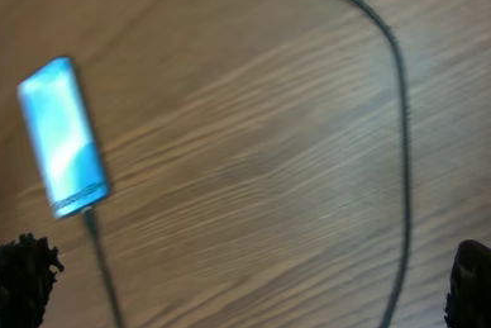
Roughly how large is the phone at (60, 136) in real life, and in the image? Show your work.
Actual size ≈ 15.7 cm
Edge pixels: (41, 69), (82, 208)
Apparent size = √((82 − 41)² + (208 − 69)²) = 145 px
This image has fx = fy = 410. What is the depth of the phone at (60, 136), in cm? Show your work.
Depth = focal length × actual size ÷ apparent size = 410 × 15.7 ÷ 145 = 44.4 cm
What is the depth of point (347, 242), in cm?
31.6
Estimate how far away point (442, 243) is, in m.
0.290
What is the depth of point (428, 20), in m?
0.300
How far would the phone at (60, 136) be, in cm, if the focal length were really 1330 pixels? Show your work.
Depth = focal length × actual size ÷ apparent size = 1330 × 15.7 ÷ 145 = 144.0 cm
